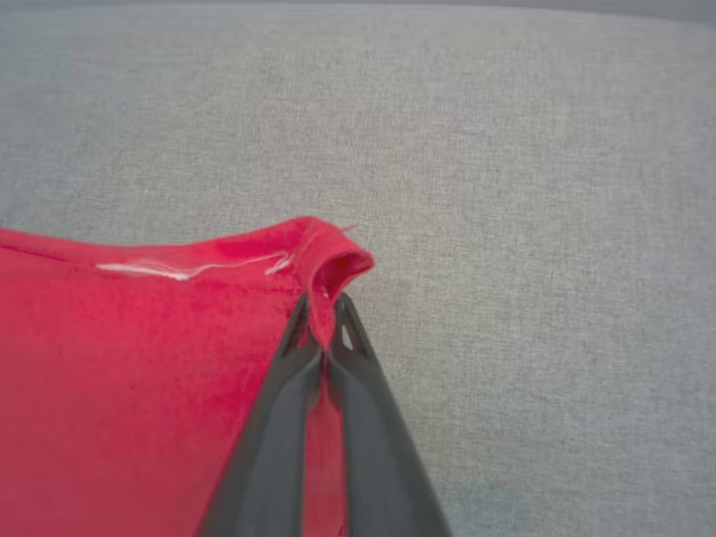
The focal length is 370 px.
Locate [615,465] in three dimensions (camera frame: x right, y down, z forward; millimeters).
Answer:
(120, 93, 183)

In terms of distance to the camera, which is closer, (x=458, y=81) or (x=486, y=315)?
(x=486, y=315)

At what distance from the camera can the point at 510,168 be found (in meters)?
0.220

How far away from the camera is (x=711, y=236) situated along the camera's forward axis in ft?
0.707

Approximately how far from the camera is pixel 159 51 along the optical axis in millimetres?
245

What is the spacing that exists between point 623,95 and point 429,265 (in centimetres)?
16.9

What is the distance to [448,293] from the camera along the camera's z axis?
0.651 feet

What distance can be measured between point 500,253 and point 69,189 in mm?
261

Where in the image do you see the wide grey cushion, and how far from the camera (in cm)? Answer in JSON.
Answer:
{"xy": [505, 150], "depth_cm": 22.3}

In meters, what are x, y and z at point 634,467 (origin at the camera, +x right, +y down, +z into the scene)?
(0.129, 0.094, 0.183)

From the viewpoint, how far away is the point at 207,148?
0.714ft

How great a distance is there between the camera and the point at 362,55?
0.804ft

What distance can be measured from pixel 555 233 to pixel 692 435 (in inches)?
4.56

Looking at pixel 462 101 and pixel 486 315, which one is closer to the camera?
pixel 486 315

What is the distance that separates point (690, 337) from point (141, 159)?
0.322 metres

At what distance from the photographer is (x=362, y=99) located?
232 mm

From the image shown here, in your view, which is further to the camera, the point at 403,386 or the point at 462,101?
the point at 462,101

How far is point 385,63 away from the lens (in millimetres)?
243
